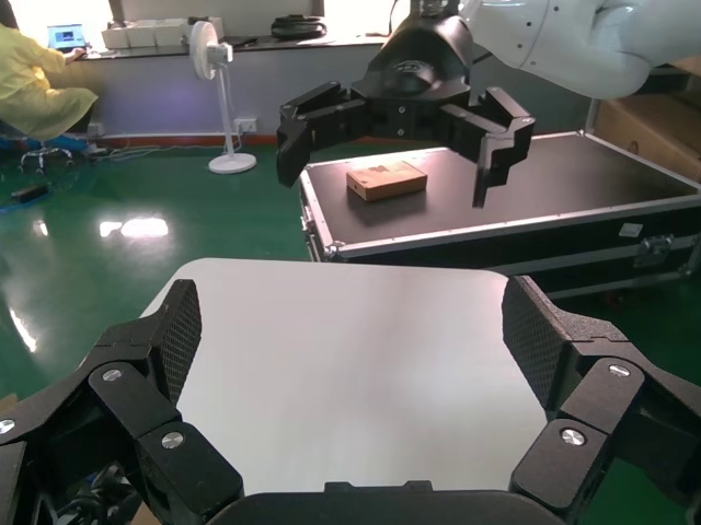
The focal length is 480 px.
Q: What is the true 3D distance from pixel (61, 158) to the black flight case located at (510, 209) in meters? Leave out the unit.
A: 3.32
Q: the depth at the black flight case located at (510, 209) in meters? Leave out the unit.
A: 1.59
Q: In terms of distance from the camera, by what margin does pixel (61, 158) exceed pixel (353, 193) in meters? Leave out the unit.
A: 1.77
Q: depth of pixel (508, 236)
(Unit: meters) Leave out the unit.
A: 1.52
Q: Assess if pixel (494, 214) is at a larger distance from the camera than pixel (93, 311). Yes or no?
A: No
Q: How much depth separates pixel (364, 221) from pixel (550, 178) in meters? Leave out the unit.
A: 0.33
